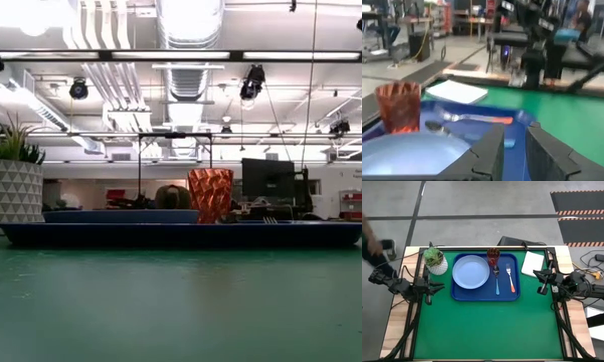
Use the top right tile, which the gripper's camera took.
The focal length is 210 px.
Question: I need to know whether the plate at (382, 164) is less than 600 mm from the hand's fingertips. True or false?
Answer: True

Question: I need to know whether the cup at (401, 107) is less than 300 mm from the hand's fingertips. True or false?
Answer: False

